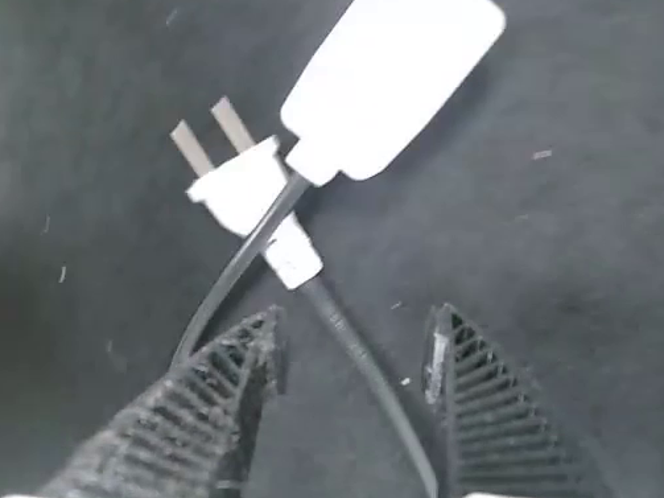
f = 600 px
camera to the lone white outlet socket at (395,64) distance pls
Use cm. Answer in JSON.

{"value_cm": 14}

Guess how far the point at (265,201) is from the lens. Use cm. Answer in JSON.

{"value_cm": 16}

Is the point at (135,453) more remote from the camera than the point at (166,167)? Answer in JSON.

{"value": false}

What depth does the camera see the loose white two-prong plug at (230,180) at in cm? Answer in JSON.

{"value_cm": 16}

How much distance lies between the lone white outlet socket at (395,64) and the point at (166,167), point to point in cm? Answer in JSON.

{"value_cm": 7}

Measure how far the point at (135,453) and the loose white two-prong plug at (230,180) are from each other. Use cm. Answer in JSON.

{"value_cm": 8}

